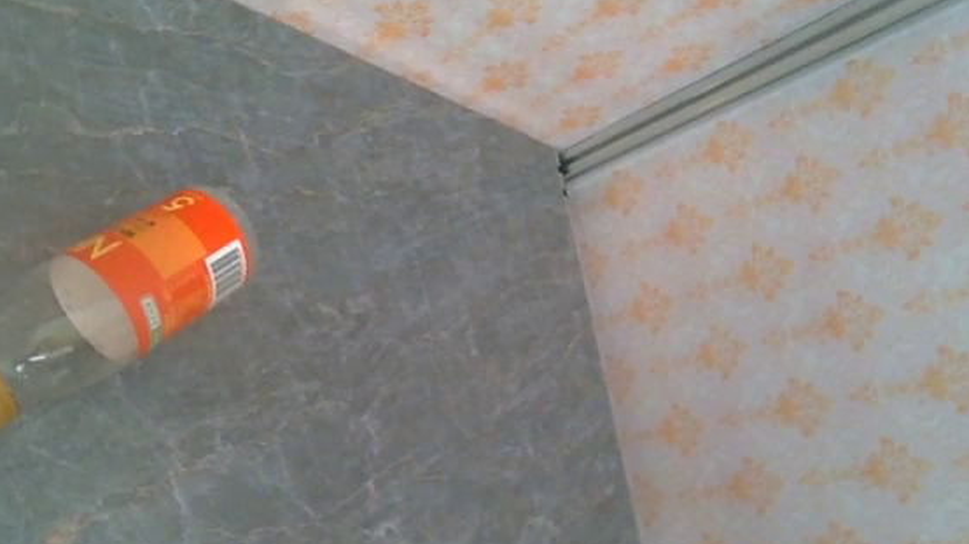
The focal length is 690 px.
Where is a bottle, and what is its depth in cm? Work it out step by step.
Pixel: (123, 289)
Edges: (57, 258), (119, 367)
Size in pixels = √((119 − 57)² + (367 − 258)²) = 125 px
Real size ≈ 5.4 cm
Distance = focal length × real size ÷ size in pixels = 690 × 5.4 ÷ 125 = 29.8 cm
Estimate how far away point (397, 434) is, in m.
0.484
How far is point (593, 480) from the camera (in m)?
0.661
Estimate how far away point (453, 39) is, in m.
0.588
